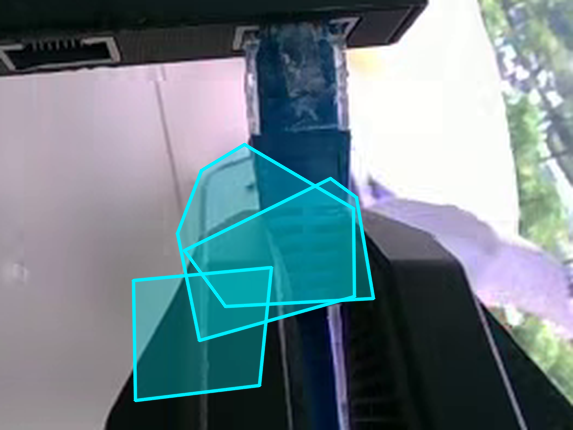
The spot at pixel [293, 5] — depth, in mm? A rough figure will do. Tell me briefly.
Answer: Approximately 90 millimeters.
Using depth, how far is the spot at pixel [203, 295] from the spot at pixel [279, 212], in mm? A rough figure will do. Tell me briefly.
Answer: roughly 18 millimeters
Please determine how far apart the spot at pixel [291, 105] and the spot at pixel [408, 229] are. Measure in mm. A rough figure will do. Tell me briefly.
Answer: About 18 millimeters apart.
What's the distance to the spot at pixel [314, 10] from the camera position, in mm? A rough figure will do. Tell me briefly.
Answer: 91 millimeters, roughly.
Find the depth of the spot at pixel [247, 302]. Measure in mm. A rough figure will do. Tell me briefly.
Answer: Approximately 77 millimeters.
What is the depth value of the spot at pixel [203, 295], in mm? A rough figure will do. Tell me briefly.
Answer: Looks like 78 millimeters.
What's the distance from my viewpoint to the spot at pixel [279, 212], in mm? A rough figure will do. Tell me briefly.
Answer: 93 millimeters, roughly.
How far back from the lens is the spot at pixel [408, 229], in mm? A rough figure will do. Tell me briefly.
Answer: Looks like 92 millimeters.
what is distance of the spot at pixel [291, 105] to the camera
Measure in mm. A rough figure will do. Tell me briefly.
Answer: 92 millimeters from the camera.
